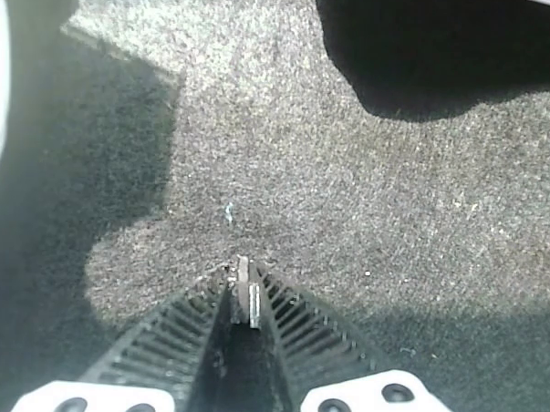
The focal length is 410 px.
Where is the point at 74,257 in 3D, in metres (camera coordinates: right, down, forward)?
(-0.061, 0.016, 0.125)

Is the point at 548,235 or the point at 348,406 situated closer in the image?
the point at 348,406

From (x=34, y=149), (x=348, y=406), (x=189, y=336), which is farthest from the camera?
(x=34, y=149)

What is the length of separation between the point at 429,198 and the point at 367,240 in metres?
0.02

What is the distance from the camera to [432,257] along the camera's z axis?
13.1cm

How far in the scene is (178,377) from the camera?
8.2 centimetres

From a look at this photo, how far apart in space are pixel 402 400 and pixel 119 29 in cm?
12.2

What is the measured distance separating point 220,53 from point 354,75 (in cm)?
4.2

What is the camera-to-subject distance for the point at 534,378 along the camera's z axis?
0.13 meters

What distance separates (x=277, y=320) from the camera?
10.1cm

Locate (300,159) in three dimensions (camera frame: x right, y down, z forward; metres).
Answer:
(0.008, -0.014, 0.128)

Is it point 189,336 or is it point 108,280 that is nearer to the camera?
point 189,336

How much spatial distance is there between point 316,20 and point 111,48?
63 mm

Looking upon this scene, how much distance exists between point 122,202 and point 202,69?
47mm

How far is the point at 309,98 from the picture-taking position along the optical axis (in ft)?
0.42

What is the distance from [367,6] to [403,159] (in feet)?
0.16

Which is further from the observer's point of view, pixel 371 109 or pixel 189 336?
pixel 371 109

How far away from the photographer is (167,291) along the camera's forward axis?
0.417ft

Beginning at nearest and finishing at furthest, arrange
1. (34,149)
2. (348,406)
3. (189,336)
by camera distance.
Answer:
(348,406)
(189,336)
(34,149)

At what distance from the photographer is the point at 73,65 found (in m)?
0.12

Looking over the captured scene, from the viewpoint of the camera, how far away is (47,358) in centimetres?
12.6

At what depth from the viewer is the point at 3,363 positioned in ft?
0.41

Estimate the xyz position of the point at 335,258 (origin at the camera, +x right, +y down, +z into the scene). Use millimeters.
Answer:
(19, 16, 130)
